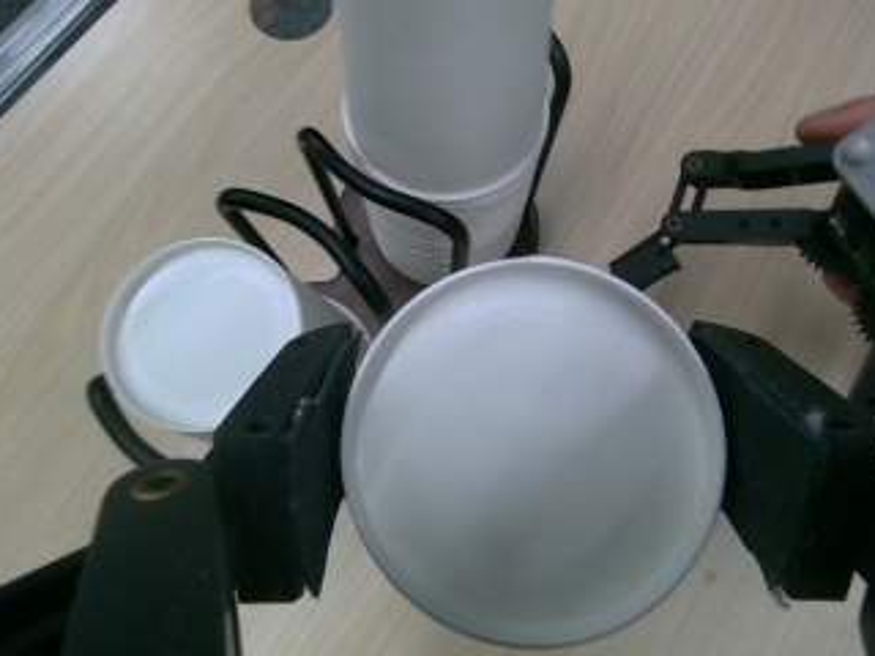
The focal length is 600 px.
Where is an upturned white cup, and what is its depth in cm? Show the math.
Location: (534, 444)
Endpoints: (343, 452), (725, 452)
Size in the image = 725 - 343 = 382 px
Physical size: about 5.4 cm
Depth = focal length * physical size / size in the image = 600 * 5.4 / 382 = 8.5 cm
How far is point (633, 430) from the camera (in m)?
0.084
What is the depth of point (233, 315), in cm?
16.1
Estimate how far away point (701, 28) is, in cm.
36.0
